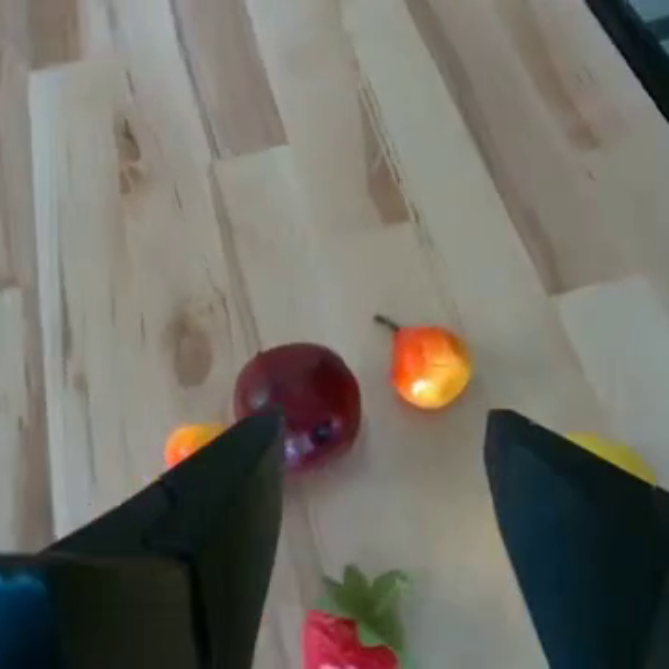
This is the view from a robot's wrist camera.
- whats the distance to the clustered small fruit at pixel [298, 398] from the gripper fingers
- 10 cm
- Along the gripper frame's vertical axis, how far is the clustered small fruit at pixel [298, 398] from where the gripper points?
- down: 3 cm
